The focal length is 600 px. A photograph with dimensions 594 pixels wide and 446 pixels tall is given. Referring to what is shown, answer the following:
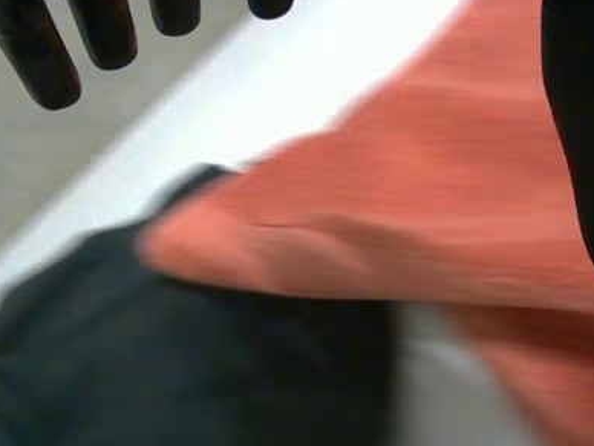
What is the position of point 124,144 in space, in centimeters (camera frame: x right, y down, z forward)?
(-19.6, -8.8, 68.3)

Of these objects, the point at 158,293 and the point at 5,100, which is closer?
the point at 158,293

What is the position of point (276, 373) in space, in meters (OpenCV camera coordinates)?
(-0.009, 0.066, 0.262)

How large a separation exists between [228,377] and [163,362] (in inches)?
1.78

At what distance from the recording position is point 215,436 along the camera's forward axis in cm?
24.8

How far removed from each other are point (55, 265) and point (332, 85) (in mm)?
255

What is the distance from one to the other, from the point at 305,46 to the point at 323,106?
0.429 ft

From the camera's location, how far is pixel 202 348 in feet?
0.942

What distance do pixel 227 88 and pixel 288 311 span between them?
364 millimetres

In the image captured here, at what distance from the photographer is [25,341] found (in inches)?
16.19

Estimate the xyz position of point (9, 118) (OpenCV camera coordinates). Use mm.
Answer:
(-313, -113, 651)

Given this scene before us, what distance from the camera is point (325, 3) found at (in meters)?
0.596

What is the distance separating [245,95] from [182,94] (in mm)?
158

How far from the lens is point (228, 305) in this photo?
0.301m

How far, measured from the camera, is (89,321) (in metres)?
0.358

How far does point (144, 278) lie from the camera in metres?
0.345

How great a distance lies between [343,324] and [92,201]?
412 mm

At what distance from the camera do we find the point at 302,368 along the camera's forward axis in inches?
10.22

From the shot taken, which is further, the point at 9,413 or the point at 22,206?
the point at 22,206

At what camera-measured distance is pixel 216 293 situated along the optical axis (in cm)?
31.0
